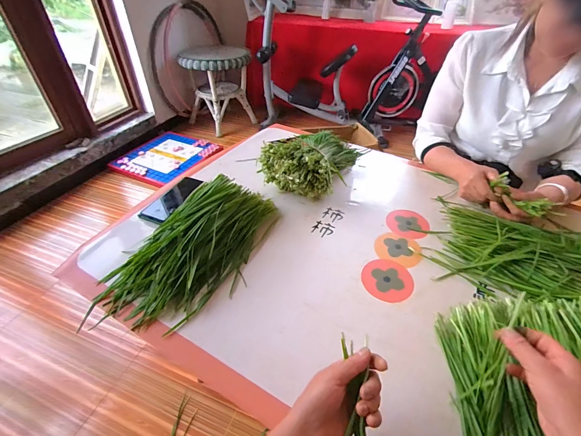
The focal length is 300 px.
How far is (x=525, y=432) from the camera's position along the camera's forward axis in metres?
0.358

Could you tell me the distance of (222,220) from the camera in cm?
59.6

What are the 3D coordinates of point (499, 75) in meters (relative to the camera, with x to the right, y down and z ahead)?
(0.523, -0.357, 0.743)

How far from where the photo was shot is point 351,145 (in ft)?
3.133

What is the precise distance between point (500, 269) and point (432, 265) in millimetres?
122

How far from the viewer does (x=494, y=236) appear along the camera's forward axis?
0.602 metres

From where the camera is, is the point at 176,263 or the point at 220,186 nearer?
the point at 176,263

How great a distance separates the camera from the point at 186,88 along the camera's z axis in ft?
7.929

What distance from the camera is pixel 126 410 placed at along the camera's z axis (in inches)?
40.50

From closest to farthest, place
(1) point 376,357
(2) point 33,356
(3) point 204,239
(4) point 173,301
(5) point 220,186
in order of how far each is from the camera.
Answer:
(1) point 376,357
(4) point 173,301
(3) point 204,239
(5) point 220,186
(2) point 33,356

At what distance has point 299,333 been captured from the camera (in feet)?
1.630

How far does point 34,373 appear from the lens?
111.6 cm

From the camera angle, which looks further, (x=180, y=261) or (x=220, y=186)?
(x=220, y=186)

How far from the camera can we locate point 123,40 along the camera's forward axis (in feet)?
6.850

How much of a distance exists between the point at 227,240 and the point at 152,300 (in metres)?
0.169

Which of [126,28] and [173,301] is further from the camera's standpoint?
[126,28]

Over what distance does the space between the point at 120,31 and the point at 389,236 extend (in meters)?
2.386

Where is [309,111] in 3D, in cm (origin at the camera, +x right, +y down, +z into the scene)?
(15.7, -89.1, 247.4)

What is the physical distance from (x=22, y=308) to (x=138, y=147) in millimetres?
1292

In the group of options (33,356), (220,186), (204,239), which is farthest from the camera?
(33,356)

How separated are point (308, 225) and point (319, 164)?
0.470 feet

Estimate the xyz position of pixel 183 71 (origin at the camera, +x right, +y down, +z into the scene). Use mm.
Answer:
(-841, -1149, 2329)

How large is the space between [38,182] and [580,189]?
232.5cm
